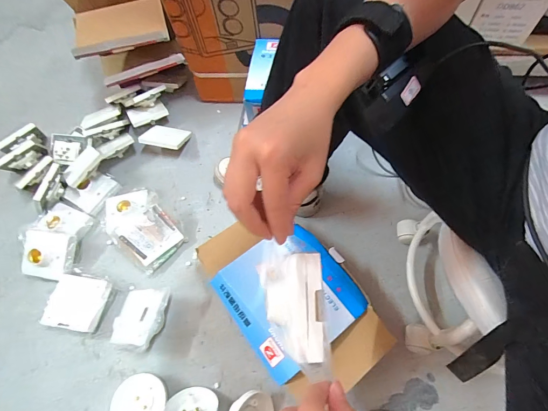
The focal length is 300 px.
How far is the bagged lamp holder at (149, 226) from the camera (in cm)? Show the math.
Edges: (111, 197), (160, 267)
True size ≈ 17.3 cm
Size in the image = sqrt((160 - 111)^2 + (267 - 197)^2) = 85 px
Depth = focal length * true size / size in the image = 300 * 17.3 / 85 = 61.1 cm
